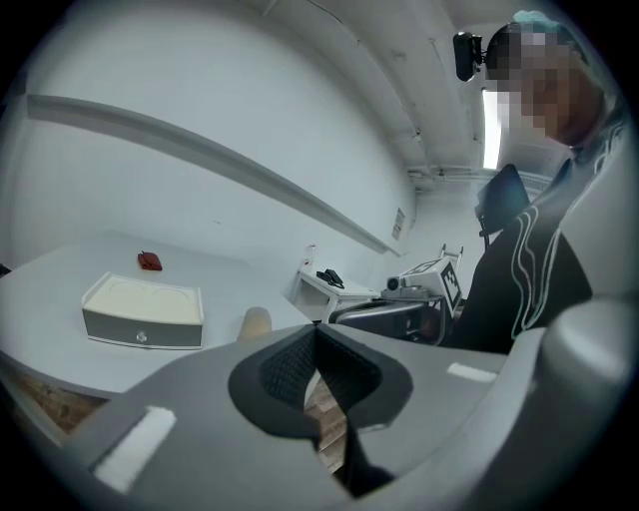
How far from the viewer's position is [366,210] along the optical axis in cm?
184.8

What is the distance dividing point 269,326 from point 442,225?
3635 millimetres

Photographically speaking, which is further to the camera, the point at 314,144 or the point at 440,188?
the point at 440,188

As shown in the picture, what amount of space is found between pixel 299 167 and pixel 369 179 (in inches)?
41.77

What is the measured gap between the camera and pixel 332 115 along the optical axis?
3.931ft

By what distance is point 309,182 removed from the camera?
1.226 meters

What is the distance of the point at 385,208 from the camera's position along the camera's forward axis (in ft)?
7.088

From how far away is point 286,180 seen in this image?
1.121 m

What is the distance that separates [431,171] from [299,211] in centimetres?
256.3

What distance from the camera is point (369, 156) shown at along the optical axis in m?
1.672

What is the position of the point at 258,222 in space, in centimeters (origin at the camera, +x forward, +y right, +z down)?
(117.2, -49.5, -26.4)

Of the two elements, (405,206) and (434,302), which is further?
(405,206)

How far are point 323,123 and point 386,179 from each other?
1.318m

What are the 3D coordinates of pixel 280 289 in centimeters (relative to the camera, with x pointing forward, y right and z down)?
(145.6, -38.4, 35.7)

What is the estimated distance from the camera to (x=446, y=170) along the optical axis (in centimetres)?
205.7

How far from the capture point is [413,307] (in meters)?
0.135

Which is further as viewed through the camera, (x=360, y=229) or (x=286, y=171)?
(x=360, y=229)
